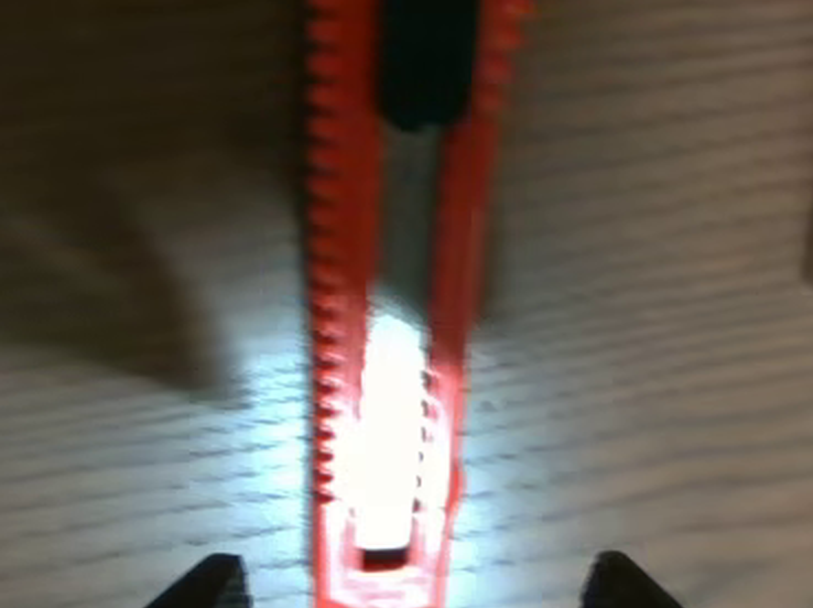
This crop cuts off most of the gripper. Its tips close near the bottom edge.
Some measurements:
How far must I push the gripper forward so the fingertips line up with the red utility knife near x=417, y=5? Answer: 1.0 inches from the fingertips.
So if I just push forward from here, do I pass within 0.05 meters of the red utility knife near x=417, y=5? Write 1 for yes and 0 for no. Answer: 0
